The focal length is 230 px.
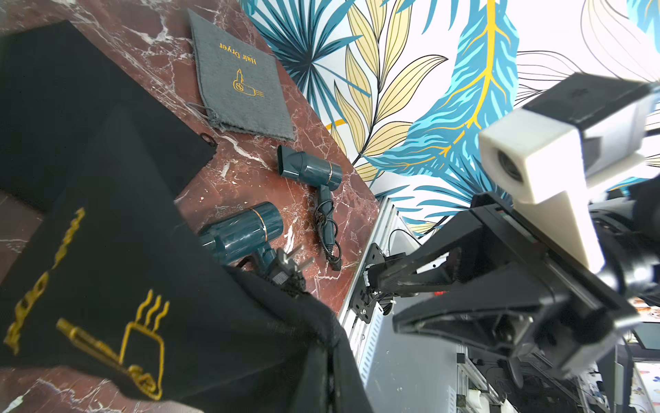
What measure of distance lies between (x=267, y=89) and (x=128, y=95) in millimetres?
290

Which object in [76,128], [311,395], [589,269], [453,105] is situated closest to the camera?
[311,395]

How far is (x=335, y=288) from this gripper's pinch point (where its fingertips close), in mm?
447

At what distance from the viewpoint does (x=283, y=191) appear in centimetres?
51.1

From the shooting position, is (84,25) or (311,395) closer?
(311,395)

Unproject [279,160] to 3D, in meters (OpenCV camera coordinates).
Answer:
(-0.106, -0.091, 0.494)

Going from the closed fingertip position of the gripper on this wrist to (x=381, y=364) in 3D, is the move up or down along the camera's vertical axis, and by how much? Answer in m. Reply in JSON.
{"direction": "down", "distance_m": 0.295}

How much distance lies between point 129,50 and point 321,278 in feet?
1.690

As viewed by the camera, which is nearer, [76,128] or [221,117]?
[76,128]

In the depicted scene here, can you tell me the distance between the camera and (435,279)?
0.613ft

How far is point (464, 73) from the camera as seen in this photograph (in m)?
0.544

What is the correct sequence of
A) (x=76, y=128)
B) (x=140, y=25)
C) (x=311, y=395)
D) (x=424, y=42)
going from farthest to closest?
(x=424, y=42), (x=140, y=25), (x=76, y=128), (x=311, y=395)

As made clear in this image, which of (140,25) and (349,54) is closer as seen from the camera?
(140,25)

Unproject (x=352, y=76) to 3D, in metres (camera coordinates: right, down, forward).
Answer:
(0.067, -0.340, 0.650)

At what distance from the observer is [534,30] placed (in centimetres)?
46.2

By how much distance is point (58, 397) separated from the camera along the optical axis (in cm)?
23.1

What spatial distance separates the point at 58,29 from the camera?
318 mm

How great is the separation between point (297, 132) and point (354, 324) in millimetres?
461

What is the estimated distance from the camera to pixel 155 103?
37.3cm

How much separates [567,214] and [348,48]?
648mm

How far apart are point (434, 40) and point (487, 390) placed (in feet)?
3.418

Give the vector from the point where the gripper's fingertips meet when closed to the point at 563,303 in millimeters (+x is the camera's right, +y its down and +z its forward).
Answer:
(121, -4, 24)

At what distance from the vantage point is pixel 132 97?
0.354 meters

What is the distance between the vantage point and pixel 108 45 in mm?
363

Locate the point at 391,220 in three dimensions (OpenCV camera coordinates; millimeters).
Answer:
(209, 48, 780)

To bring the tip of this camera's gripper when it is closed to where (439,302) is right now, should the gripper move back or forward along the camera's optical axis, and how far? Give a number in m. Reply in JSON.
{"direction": "forward", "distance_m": 0.042}

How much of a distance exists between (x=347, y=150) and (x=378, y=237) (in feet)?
0.966
